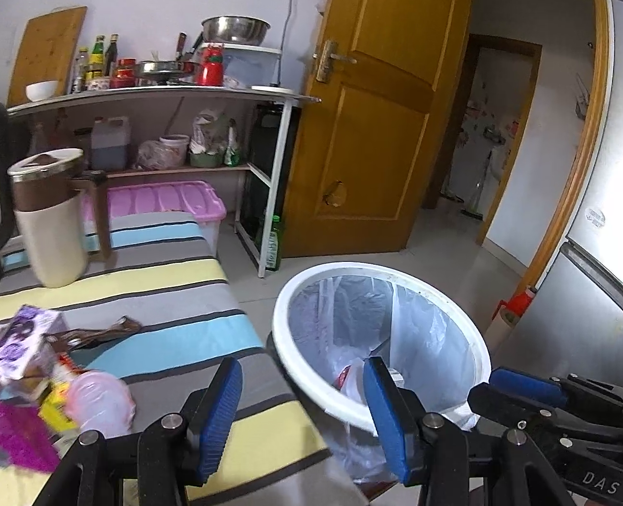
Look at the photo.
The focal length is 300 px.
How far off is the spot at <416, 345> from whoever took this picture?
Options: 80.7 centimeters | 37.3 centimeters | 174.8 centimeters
37.3 centimeters

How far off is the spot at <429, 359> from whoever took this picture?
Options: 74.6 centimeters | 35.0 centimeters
35.0 centimeters

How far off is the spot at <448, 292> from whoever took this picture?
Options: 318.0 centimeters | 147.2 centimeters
147.2 centimeters

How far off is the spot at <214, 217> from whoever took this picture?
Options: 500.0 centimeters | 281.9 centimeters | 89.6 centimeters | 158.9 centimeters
89.6 centimeters

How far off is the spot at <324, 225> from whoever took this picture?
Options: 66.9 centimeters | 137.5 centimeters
137.5 centimeters

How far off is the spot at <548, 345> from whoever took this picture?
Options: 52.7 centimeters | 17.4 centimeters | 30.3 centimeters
52.7 centimeters

